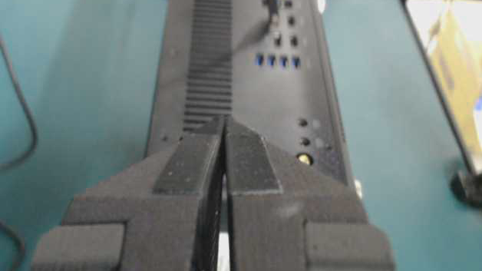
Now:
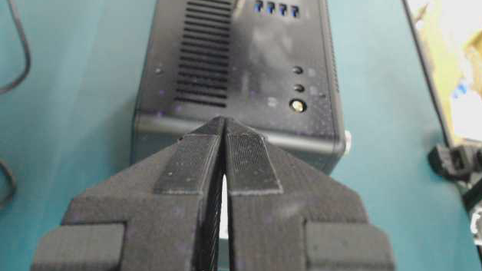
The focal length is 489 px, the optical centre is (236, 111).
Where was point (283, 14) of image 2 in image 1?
[284, 66]
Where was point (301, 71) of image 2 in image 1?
[305, 123]
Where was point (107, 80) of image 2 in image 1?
[122, 135]
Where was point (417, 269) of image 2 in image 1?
out of view
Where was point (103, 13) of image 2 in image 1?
[114, 68]
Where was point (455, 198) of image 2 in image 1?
out of view
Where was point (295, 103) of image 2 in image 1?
[301, 157]
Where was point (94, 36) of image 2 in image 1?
[107, 92]
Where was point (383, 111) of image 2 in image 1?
[399, 142]
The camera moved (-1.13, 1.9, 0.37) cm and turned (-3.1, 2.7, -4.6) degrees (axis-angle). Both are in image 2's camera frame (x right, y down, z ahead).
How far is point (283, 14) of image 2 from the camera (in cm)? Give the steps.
Match in image 1: (284, 66)
Lens distortion: small
Without the rotation = (284, 66) rotated by (3.1, -2.7, 4.6) degrees = (266, 42)
Disparity in y = 42 - 14 = 28 px
Pixels from centre = 42 - 111 = -69 px
Depth = (focal length × move down - pixels from centre × move ahead) / disparity = (489 × 1.9 - (-69) × 0.37) / 28 = (929.1 - (-25.53)) / 28 = 954.63 / 28 = 34.1 cm
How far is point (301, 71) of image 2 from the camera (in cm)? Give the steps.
Match in image 1: (305, 123)
Lens distortion: small
Without the rotation = (305, 123) rotated by (3.1, -2.7, 4.6) degrees = (282, 101)
Disparity in y = 101 - 71 = 30 px
Pixels from centre = 101 - 111 = -10 px
Depth = (focal length × move down - pixels from centre × move ahead) / disparity = (489 × 1.9 - (-10) × 0.37) / 30 = (929.1 - (-3.7)) / 30 = 932.8 / 30 = 31.1 cm
